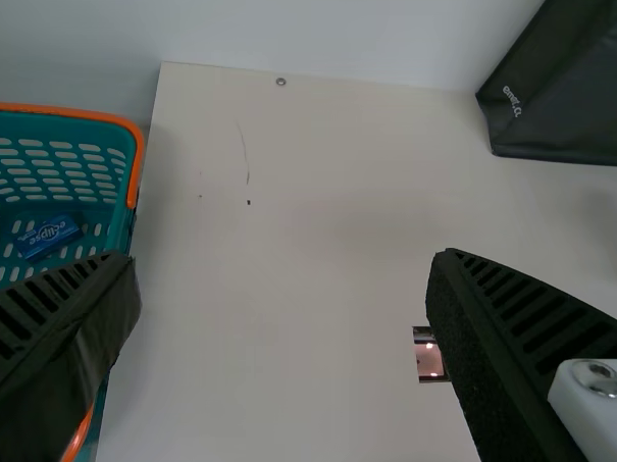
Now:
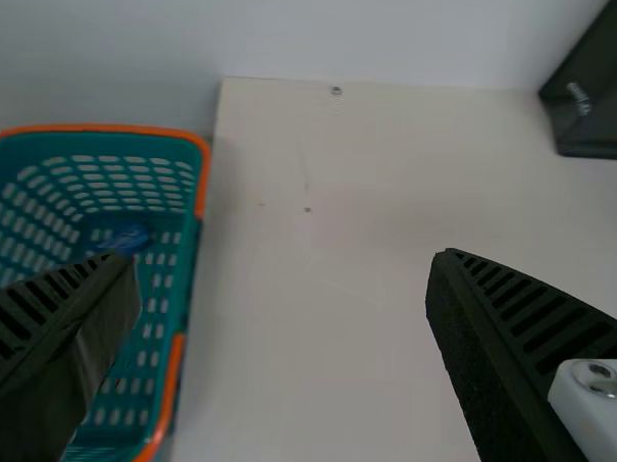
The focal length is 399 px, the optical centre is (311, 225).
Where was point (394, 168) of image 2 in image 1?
[337, 163]
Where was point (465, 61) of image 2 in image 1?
[408, 60]
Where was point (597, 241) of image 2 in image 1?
[525, 237]
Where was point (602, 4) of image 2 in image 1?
[532, 14]
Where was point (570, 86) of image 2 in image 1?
[505, 89]
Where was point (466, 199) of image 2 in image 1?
[406, 195]
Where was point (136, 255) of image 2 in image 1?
[64, 248]
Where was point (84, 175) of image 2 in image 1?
[1, 160]
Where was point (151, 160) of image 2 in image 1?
[79, 146]
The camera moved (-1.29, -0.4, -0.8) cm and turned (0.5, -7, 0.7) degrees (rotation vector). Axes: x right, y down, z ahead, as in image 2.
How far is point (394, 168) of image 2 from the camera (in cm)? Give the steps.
In image 1: (337, 163)
Lens distortion: small
Corrected for the turn = (337, 163) rotated by (-0.5, 7, -0.7) degrees = (386, 165)
Shift in x = 386 - 394 = -8 px, too small to triangulate
Depth ≈ 53.3 cm
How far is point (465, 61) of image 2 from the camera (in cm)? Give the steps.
In image 1: (408, 60)
Lens distortion: small
Corrected for the turn = (408, 60) rotated by (-0.5, 7, -0.7) degrees = (459, 56)
Shift in x = 459 - 465 = -6 px, too small to triangulate
Depth ≈ 57.3 cm
